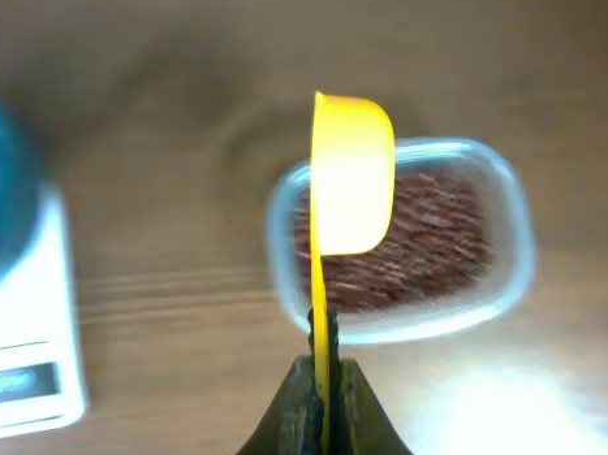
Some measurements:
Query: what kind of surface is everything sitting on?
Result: a brownish, wood-like surface
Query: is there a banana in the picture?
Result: no, there isn't
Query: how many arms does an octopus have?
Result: an octopus has eight arms.
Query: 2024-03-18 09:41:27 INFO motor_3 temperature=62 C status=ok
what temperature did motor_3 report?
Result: motor_3 reported 62 c.
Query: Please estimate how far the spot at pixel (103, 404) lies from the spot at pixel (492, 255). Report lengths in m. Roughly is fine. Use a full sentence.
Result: The distance separating the spot at pixel (103, 404) and the spot at pixel (492, 255) is roughly 0.31 metres.
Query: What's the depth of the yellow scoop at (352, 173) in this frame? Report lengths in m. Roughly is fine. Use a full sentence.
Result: The yellow scoop at (352, 173) appears at a camera distance of 0.15 metres.
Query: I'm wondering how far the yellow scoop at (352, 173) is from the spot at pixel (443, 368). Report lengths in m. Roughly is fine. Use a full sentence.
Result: From the spot at pixel (443, 368) to the yellow scoop at (352, 173) it is 0.24 metres.
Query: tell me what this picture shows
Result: a gripper holds a yellow scoop above a clear container of dark brown bits, with a white device and something blue off to the left.
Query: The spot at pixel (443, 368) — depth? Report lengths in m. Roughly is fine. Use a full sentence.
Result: The spot at pixel (443, 368) has a depth from the camera of 0.32 metres.
